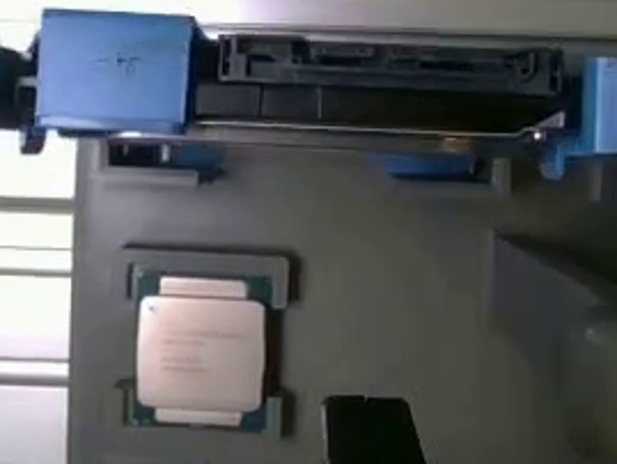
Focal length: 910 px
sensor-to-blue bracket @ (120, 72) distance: 0.15 m
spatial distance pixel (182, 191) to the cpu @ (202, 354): 0.06 m
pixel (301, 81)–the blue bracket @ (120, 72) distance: 0.03 m
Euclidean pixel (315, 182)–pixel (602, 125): 0.17 m
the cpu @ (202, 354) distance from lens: 0.30 m
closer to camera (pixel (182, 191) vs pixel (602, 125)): Pixel (602, 125)
